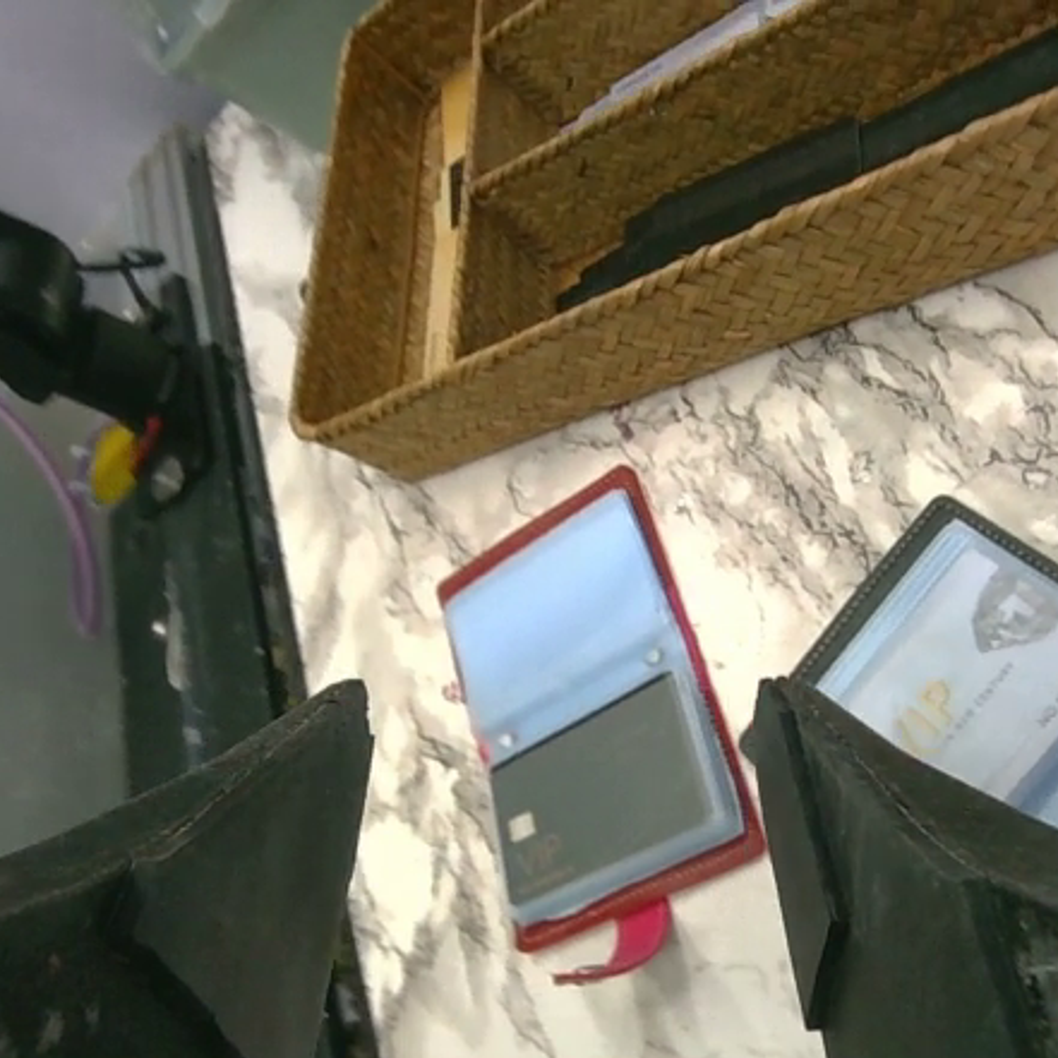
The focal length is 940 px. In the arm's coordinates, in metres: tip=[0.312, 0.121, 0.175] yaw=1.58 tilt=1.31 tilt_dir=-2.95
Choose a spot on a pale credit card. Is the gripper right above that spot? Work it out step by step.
Pale credit card: at (987, 672)
Where the gripper would land: (906, 819)
Error right in the image ≈ 0.032 m
Error up in the image ≈ 0.036 m
Image right, in the arm's axes = (cos(yaw), sin(yaw)) = (cos(1.58), sin(1.58)) = (-0.009, 1.000)
Image up, in the arm's axes = (-sin(yaw), cos(yaw)) = (-1.000, -0.009)
Move = error right * image right + error up * image up = 0.032 * (-0.009, 1.000) + 0.036 * (-1.000, -0.009) = (-0.036, 0.032) m
Target = tip + move = (0.312, 0.121) + (-0.036, 0.032) = (0.276, 0.153) m
Length of the move = sqrt((-0.036)^2 + 0.032^2) = 0.048 m
Lined up (within 0.02 m)? 0.048 >= 0.02, so no
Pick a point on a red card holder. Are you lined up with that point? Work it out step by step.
Red card holder: at (634, 900)
Where the gripper would land: (906, 819)
Error right in the image ≈ -0.092 m
Error up in the image ≈ -0.018 m
Image right, in the arm's axes = (cos(yaw), sin(yaw)) = (cos(1.58), sin(1.58)) = (-0.009, 1.000)
Image up, in the arm's axes = (-sin(yaw), cos(yaw)) = (-1.000, -0.009)
Move = error right * image right + error up * image up = -0.092 * (-0.009, 1.000) + (-0.018) * (-1.000, -0.009) = (0.019, -0.092) m
Target = tip + move = (0.312, 0.121) + (0.019, -0.092) = (0.331, 0.029) m
Length of the move = sqrt(0.019^2 + (-0.092)^2) = 0.094 m
Lined up (within 0.02 m)? 0.094 >= 0.02, so no
